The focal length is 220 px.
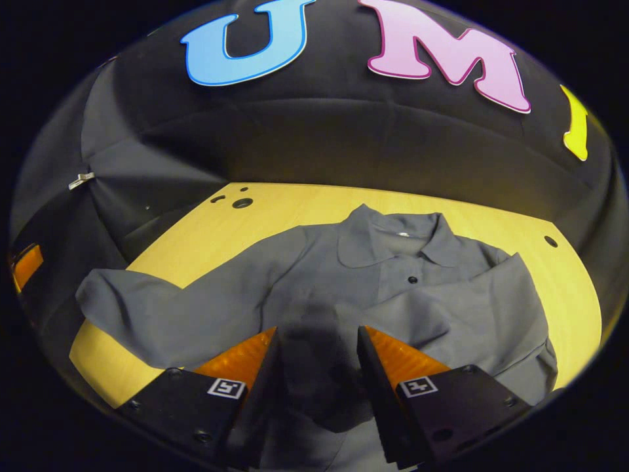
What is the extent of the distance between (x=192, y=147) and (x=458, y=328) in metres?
0.73

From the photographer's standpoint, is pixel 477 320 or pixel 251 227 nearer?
pixel 477 320

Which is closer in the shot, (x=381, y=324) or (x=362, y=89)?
(x=381, y=324)

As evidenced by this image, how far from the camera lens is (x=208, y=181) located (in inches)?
22.73

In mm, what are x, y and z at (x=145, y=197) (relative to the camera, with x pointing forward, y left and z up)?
(537, 578, 154)

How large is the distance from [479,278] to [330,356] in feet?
0.85

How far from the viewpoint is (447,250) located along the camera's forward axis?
1.026ft

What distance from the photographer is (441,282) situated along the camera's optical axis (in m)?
0.26

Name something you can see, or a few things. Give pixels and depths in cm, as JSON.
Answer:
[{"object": "grey collared garment", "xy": [400, 275], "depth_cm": 28.5}, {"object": "pale wooden tabletop", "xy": [302, 200], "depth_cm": 48.2}]

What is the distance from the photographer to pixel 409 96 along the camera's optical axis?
282mm

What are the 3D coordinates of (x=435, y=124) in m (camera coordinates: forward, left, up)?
(0.312, -0.238, 0.254)

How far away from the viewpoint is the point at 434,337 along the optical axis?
184mm

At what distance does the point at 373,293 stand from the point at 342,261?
3.03 inches

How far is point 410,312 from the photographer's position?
22.4 cm

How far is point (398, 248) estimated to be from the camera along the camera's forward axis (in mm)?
335

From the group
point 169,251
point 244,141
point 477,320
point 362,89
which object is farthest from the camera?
point 244,141

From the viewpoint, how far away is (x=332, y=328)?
8.21 inches

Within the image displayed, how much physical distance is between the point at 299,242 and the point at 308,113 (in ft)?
0.98
